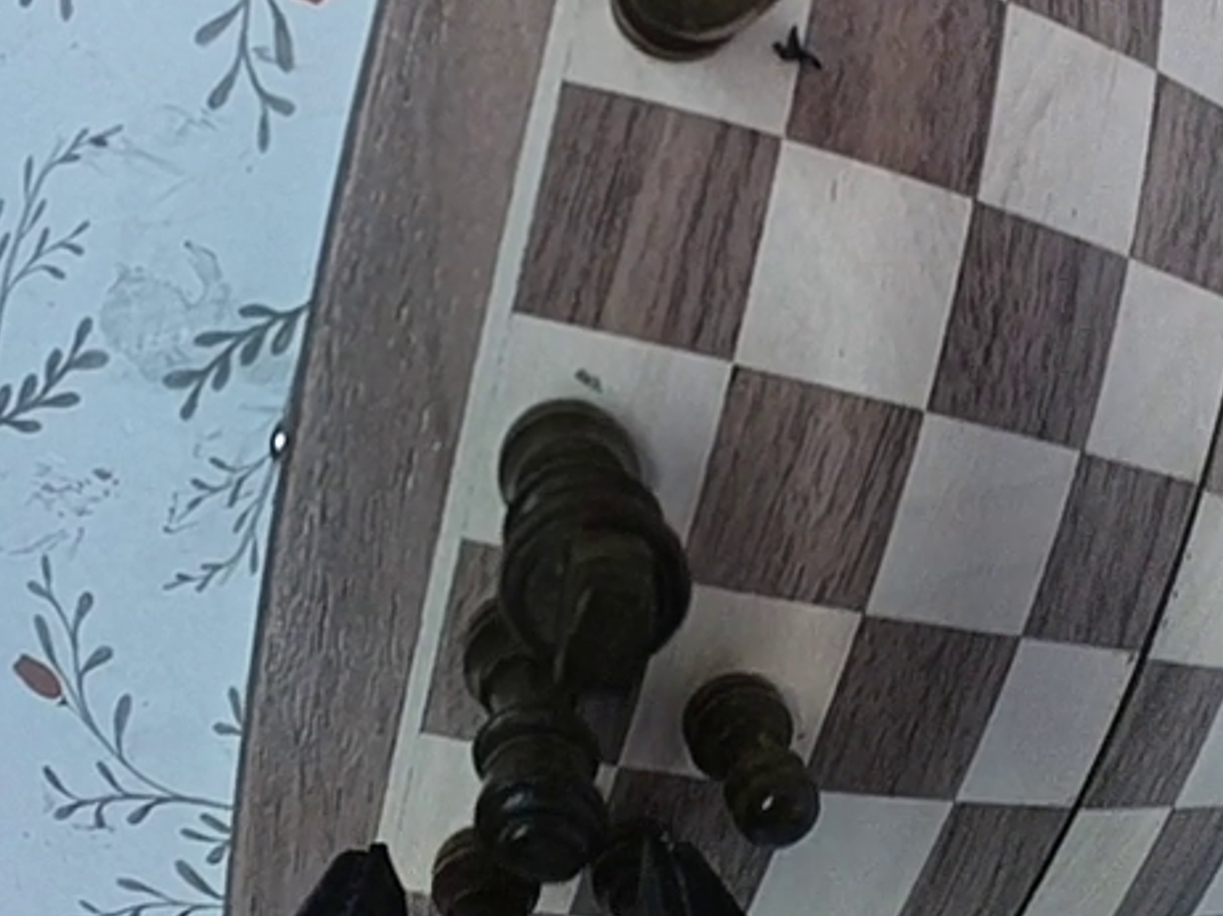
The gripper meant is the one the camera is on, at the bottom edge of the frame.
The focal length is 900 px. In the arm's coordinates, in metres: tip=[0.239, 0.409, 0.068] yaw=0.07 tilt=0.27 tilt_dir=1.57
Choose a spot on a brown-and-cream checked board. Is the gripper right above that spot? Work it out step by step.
Brown-and-cream checked board: at (954, 321)
Where the gripper would land: (507, 745)
Gap right in the picture: about 0.063 m
Gap up in the picture: about 0.061 m
Picture right, in the arm's axes = (cos(yaw), sin(yaw)) = (cos(0.07), sin(0.07)) = (0.998, 0.070)
Picture up, in the arm's axes = (-sin(yaw), cos(yaw)) = (-0.070, 0.998)
Move = gap right * picture right + gap up * picture up = 0.063 * (0.998, 0.070) + 0.061 * (-0.070, 0.998) = (0.059, 0.065) m
Goal = tip + move = (0.239, 0.409) + (0.059, 0.065) = (0.298, 0.474) m
Distance to move = sqrt(0.059^2 + 0.065^2) = 0.088 m
Lined up (within 0.02 m)? 0.088 >= 0.02, so no
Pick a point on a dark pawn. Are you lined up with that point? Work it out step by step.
Dark pawn: at (737, 721)
Where the gripper would land: (507, 745)
Gap right in the picture: about 0.031 m
Gap up in the picture: about 0.008 m
Picture right, in the arm's axes = (cos(yaw), sin(yaw)) = (cos(0.07), sin(0.07)) = (0.998, 0.070)
Picture up, in the arm's axes = (-sin(yaw), cos(yaw)) = (-0.070, 0.998)
Move = gap right * picture right + gap up * picture up = 0.031 * (0.998, 0.070) + 0.008 * (-0.070, 0.998) = (0.030, 0.010) m
Goal = tip + move = (0.239, 0.409) + (0.030, 0.010) = (0.269, 0.419) m
Distance to move = sqrt(0.030^2 + 0.010^2) = 0.032 m
Lined up (within 0.02 m)? 0.032 >= 0.02, so no
